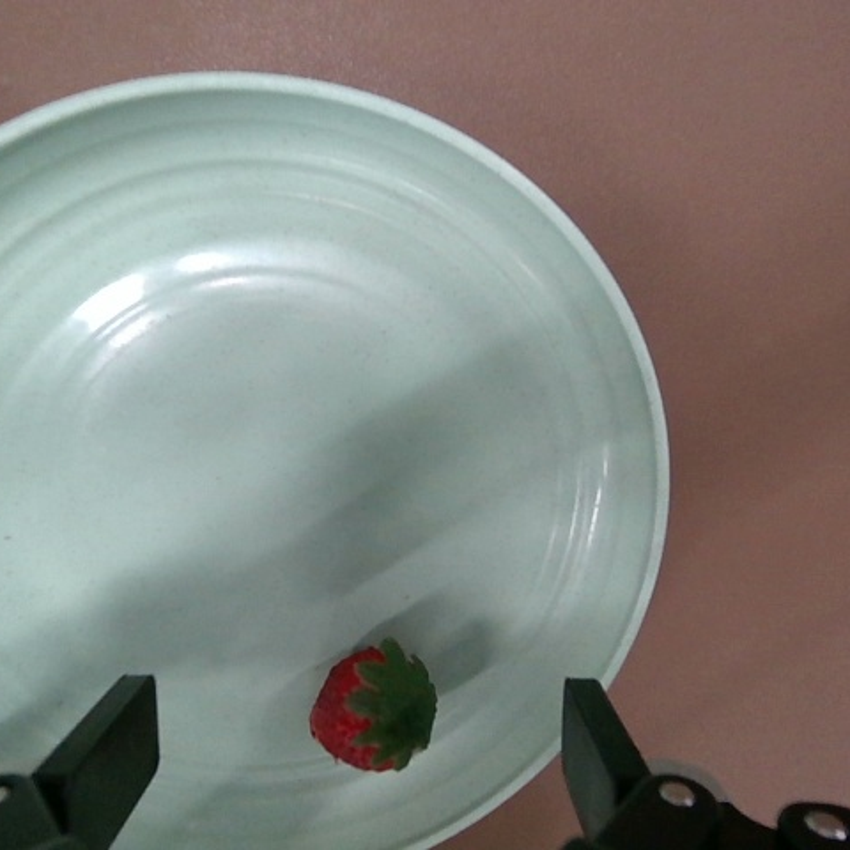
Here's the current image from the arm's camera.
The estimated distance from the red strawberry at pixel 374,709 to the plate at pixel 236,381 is 90mm.
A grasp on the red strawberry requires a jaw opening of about 32mm.
